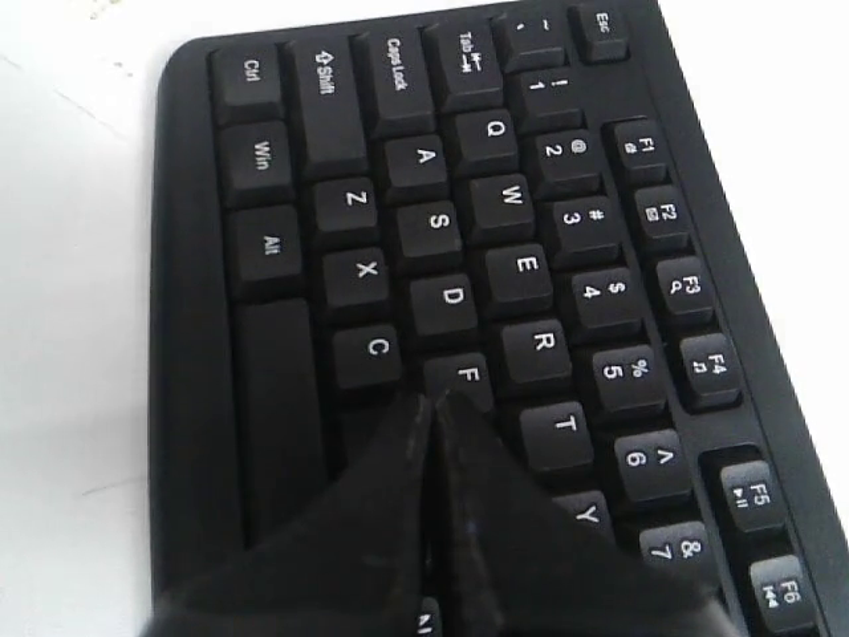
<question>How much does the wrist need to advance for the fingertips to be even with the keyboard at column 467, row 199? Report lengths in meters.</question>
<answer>About 0.059 meters along the axis.</answer>
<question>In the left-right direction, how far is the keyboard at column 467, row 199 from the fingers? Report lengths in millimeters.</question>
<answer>That's 10 millimeters to the right.</answer>
